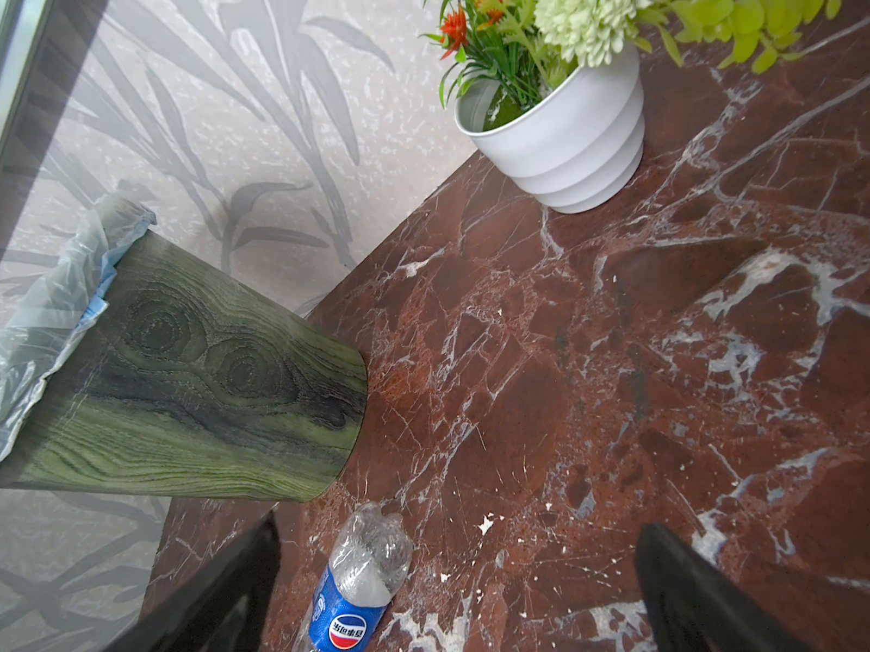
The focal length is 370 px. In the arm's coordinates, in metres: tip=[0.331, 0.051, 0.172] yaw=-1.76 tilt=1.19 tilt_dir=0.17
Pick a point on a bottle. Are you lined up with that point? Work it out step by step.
Bottle: at (365, 574)
Spot straight below the gripper: (646, 564)
Error right in the image ~ -0.184 m
Error up in the image ~ -0.001 m
Image right, in the arm's axes = (cos(yaw), sin(yaw)) = (cos(-1.76), sin(-1.76)) = (-0.188, -0.982)
Image up, in the arm's axes = (-sin(yaw), cos(yaw)) = (0.982, -0.188)
Move = error right * image right + error up * image up = -0.184 * (-0.188, -0.982) + (-0.001) * (0.982, -0.188) = (0.034, 0.181) m
Goal = tip + move = (0.331, 0.051) + (0.034, 0.181) = (0.365, 0.232) m
Length of the move = sqrt(0.034**2 + 0.181**2) = 0.184 m
Lined up (within 0.02 m)? 0.184 >= 0.02, so no
